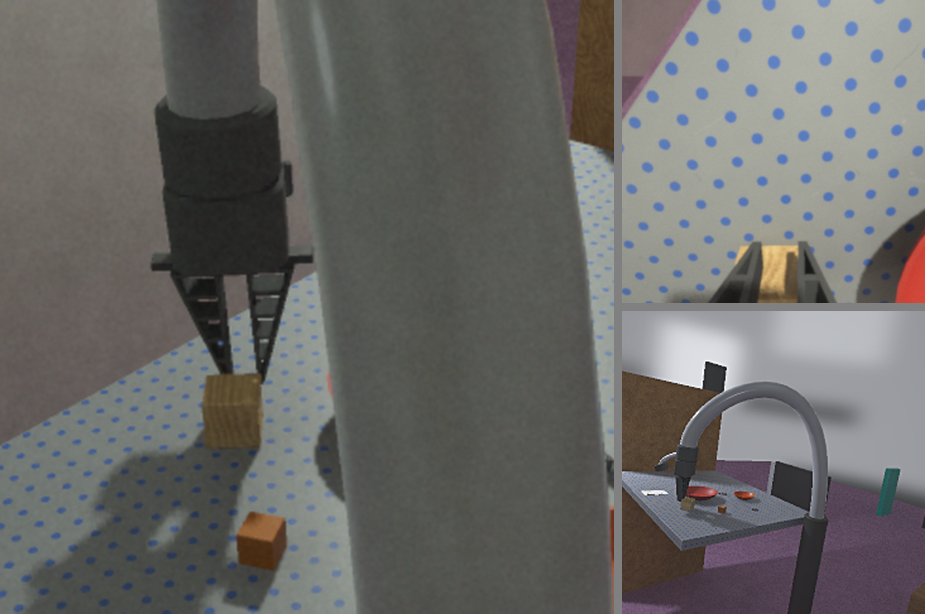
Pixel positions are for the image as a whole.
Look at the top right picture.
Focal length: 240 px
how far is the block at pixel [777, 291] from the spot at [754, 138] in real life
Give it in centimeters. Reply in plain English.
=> A string stretched from the spot at [754, 138] to the block at pixel [777, 291] would measure 7.1 centimeters.
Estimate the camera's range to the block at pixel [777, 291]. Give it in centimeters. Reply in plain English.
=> The camera sees the block at pixel [777, 291] at a depth of 10.6 centimeters.
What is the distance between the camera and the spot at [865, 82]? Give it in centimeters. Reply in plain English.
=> The spot at [865, 82] sits 10.7 centimeters from the camera.
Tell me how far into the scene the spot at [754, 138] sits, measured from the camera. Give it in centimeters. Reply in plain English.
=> The spot at [754, 138] sits 11.9 centimeters from the camera.
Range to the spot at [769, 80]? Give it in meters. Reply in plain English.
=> The spot at [769, 80] sits 0.110 meters from the camera.
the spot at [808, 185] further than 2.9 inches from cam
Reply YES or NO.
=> YES.
